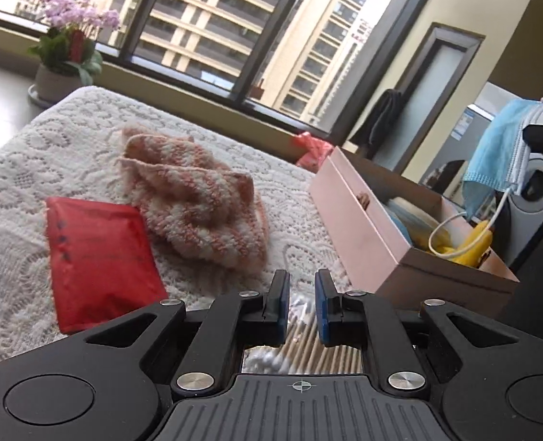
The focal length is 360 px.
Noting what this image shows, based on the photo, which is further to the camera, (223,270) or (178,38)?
(178,38)

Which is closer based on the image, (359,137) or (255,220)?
(255,220)

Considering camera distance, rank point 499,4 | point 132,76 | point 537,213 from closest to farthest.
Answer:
point 537,213
point 499,4
point 132,76

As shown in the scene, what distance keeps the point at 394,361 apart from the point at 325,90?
2.13 metres

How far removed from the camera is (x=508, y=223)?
0.96 metres

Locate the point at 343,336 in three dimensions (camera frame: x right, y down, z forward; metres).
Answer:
(0.020, 0.033, 0.097)

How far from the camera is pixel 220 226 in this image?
0.801 ft

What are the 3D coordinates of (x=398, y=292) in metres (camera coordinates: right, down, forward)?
(0.101, 0.059, 0.273)

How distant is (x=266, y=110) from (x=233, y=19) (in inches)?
21.66

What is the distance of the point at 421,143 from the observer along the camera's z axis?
1522mm

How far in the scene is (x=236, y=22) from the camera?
166.5cm

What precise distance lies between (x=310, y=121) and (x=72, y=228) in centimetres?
205.0

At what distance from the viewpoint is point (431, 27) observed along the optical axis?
158.9cm

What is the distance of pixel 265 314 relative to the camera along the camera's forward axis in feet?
0.32

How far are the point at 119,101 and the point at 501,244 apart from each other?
43.53 inches

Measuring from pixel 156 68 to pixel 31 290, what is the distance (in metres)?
1.82

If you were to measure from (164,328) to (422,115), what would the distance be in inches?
69.56

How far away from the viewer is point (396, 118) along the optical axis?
5.774 feet

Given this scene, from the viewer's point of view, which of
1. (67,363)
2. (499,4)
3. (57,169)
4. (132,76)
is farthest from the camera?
(132,76)

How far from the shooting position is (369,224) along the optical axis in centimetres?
30.6

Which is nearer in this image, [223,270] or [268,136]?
[223,270]

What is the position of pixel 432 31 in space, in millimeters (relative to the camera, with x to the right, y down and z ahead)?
(857, -1006, 1580)

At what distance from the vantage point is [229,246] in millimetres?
235
